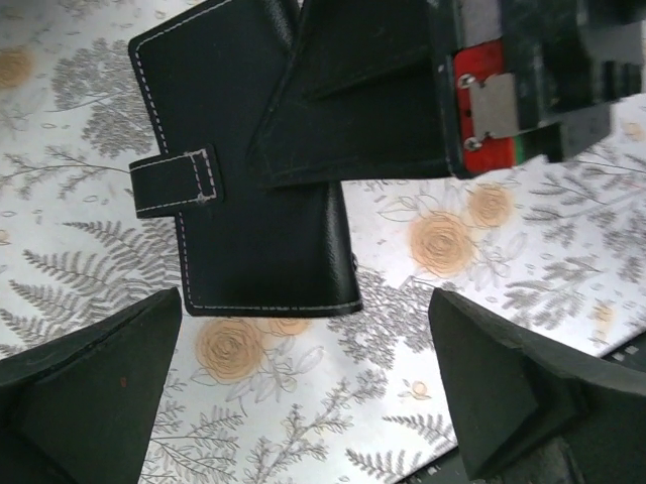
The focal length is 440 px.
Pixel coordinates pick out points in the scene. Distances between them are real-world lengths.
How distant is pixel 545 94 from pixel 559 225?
0.838 ft

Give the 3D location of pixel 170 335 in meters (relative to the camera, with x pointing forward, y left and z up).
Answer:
(0.135, 0.048, -0.029)

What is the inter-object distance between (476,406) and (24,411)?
97 millimetres

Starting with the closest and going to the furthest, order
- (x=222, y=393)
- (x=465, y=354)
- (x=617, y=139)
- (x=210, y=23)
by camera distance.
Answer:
(x=465, y=354)
(x=210, y=23)
(x=222, y=393)
(x=617, y=139)

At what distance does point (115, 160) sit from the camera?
0.909 ft

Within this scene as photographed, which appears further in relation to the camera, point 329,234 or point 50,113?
point 50,113

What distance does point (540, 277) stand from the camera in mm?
279

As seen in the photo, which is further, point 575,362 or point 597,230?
point 597,230

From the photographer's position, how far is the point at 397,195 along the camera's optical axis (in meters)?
0.28

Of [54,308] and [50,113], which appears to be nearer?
[54,308]

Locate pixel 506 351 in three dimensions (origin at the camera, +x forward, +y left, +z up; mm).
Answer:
(93, -39, -24)

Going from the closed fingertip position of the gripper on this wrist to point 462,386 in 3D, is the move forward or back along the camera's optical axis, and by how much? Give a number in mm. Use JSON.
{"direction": "back", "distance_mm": 30}

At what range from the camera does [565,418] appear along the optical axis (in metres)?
0.07

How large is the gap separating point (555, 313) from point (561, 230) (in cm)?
5.5

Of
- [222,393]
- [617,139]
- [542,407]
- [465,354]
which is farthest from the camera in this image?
[617,139]

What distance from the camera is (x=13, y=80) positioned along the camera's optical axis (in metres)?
0.28

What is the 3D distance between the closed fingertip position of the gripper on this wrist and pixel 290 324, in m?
0.12

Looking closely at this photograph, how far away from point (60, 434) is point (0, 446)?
1.5cm

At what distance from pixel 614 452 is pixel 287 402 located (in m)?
0.21

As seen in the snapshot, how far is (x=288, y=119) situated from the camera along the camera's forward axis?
12.6 cm

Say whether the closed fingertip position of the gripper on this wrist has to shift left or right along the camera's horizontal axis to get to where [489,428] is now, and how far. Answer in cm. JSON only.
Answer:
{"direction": "right", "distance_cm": 4.5}

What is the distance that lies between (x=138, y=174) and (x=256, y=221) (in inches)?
2.16

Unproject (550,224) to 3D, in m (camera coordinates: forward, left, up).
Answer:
(0.287, -0.150, 0.012)

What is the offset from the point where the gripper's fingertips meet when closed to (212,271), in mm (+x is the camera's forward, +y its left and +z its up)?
(8, 35, 9)

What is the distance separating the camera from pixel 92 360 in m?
0.09

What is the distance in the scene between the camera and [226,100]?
14.2 cm

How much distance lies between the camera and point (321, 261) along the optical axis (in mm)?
138
